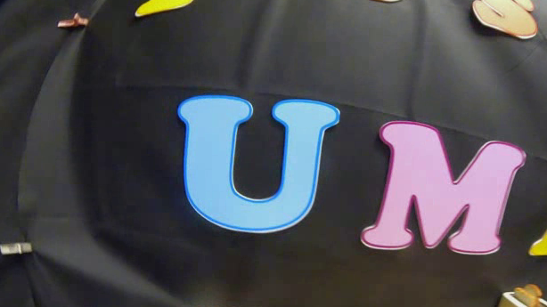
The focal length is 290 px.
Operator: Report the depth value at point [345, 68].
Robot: 21.6 in from the camera.
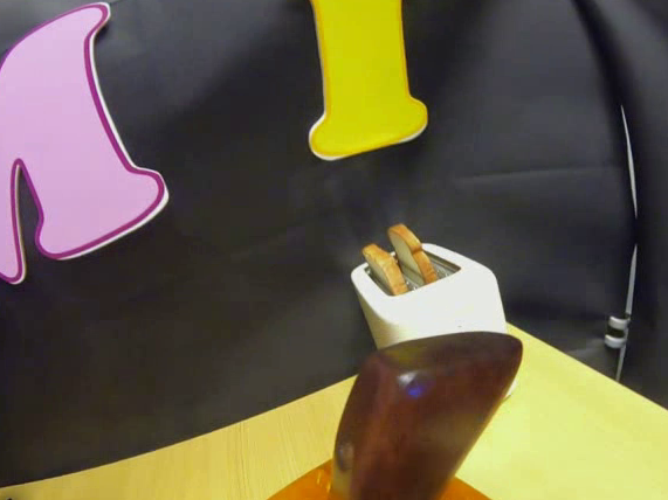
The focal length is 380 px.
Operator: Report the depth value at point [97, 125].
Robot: 11.5 in from the camera.
